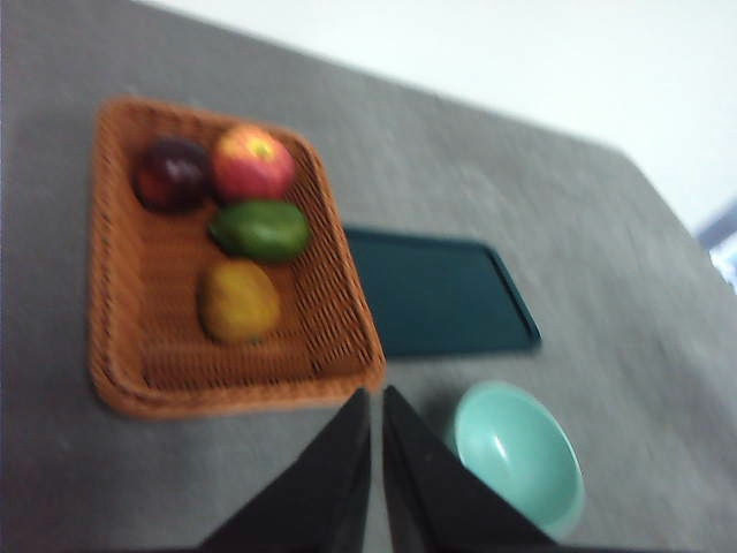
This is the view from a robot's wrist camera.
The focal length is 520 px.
**Distance from the end of the fingers to the dark purple fruit seen at <171, 175>, please. Round it.**
About 35cm

**Is the green fruit seen at <261, 228> less than 15cm from the gripper's fingertips? (yes/no)**
No

**Gripper needs to face the red apple. What's the shift across and up/down? Round it.**
11cm to the left, 0cm up

**Under 10cm from my fingertips to the yellow-orange fruit seen at <238, 300>? (yes/no)**
No

